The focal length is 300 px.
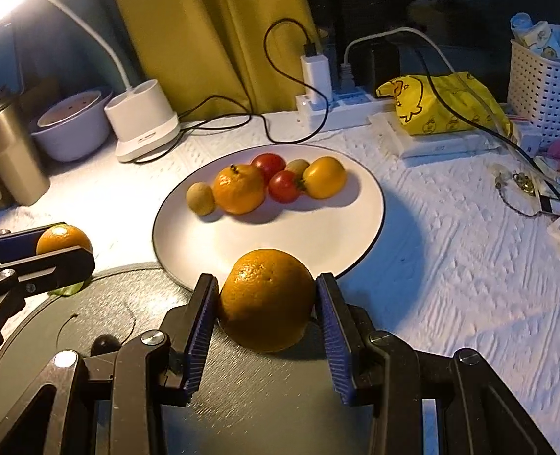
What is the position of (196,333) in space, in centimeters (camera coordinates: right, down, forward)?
(-2.5, 3.3, 8.6)

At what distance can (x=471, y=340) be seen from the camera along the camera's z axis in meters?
0.152

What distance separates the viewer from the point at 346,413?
139 millimetres

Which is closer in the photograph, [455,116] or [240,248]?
[240,248]

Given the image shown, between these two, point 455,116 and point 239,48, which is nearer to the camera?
point 455,116

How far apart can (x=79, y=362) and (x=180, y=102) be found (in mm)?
432

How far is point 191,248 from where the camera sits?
0.233 m

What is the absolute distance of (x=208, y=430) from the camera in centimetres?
13.9

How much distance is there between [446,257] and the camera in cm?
19.9

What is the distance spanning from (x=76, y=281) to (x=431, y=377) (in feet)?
0.513

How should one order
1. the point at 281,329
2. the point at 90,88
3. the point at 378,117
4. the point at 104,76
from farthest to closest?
the point at 90,88 → the point at 104,76 → the point at 378,117 → the point at 281,329

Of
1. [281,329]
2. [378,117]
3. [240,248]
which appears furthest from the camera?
[378,117]

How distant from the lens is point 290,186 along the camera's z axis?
24.4 cm

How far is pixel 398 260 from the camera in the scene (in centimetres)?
20.7

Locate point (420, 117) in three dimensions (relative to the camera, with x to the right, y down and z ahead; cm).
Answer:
(14.0, -10.5, 26.1)

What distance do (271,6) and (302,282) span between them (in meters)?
0.338

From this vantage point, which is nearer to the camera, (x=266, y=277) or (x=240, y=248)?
(x=266, y=277)

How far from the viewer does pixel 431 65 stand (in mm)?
329

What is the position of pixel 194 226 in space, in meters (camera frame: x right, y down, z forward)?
(-0.073, 0.000, 0.251)

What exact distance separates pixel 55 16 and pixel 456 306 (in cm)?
66.1

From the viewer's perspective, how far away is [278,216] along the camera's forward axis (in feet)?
0.817

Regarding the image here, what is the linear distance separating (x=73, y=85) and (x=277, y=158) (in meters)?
0.454

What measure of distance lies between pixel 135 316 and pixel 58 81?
503 mm
